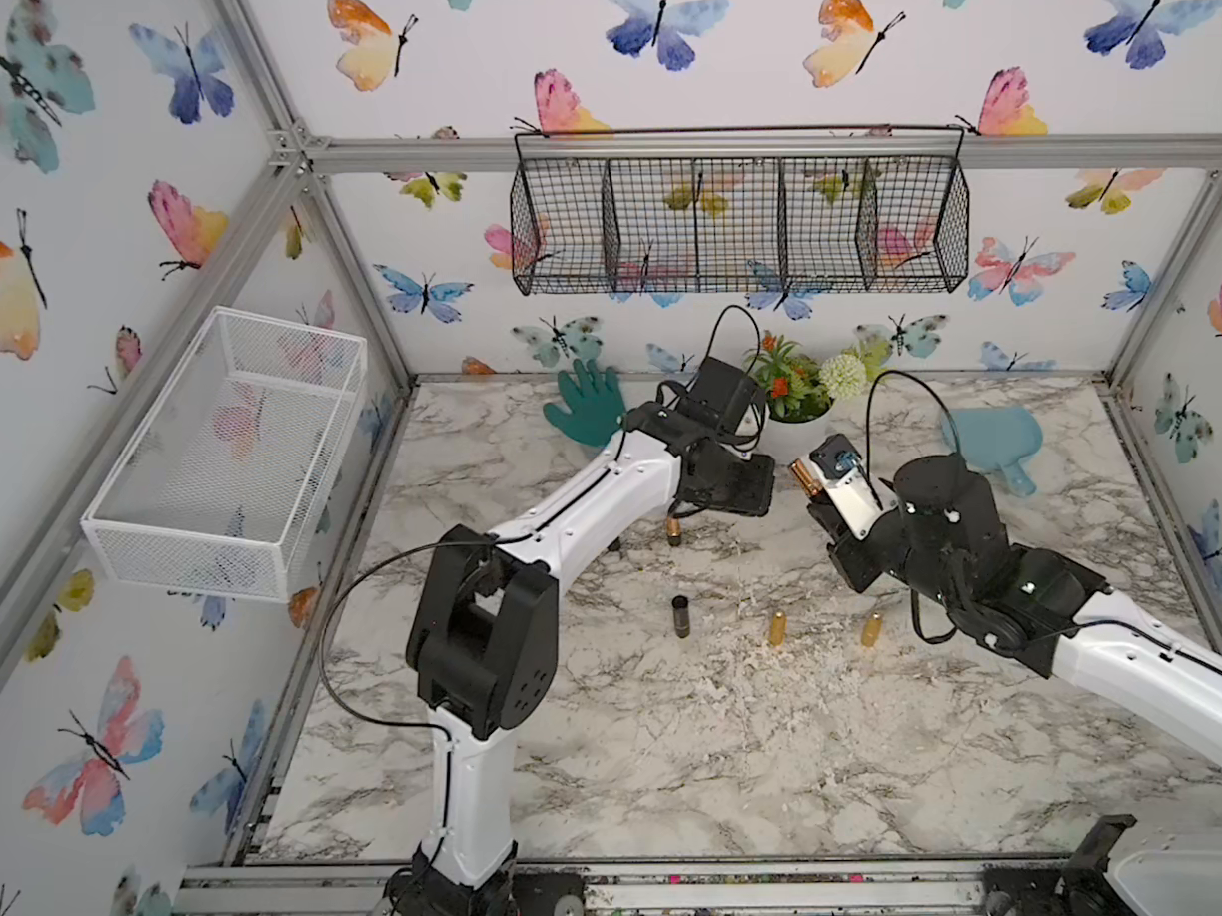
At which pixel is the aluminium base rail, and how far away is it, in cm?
(223, 912), 76.3 cm
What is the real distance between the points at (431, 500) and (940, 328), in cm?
82.6
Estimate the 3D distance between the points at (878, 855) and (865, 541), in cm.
37.8
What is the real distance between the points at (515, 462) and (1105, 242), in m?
0.916
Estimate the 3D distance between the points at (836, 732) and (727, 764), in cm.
13.2
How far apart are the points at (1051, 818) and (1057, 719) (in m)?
0.112
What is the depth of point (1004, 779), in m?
0.843
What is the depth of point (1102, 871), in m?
0.638
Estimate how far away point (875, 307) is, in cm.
118.8
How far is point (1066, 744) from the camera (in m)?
0.866
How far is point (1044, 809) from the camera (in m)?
0.822
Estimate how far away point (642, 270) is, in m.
1.123
